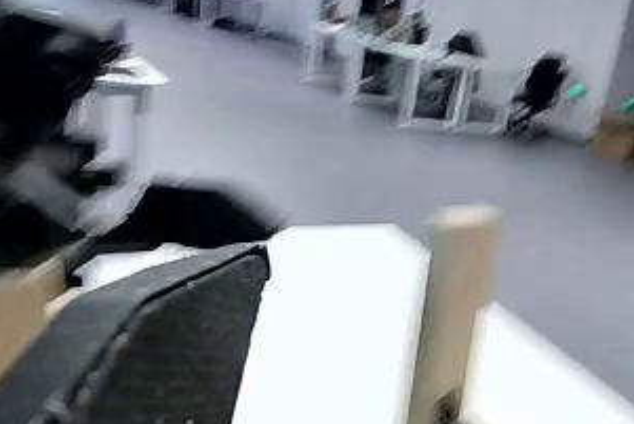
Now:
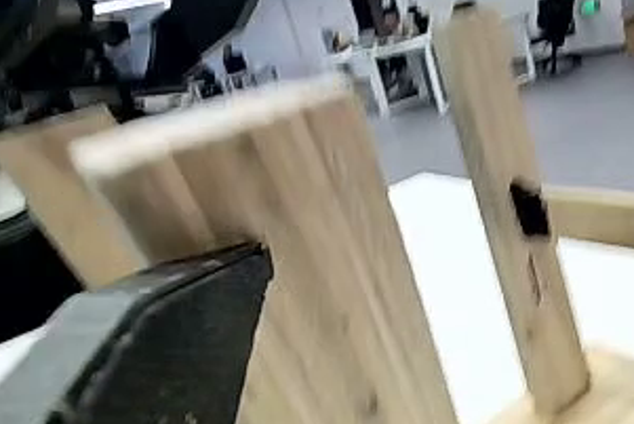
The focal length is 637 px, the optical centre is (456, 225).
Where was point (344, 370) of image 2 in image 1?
out of view
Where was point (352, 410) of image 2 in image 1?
out of view
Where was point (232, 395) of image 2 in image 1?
on the gripper
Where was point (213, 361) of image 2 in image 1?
on the gripper
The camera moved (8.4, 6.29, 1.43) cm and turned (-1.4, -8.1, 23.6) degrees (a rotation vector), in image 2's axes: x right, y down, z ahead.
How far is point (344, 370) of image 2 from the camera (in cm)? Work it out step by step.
In image 1: out of view, so can't triangulate
Depth by eye ≈ 12.2 cm
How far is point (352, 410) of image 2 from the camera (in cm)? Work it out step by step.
In image 1: out of view, so can't triangulate
Depth by eye ≈ 12.5 cm
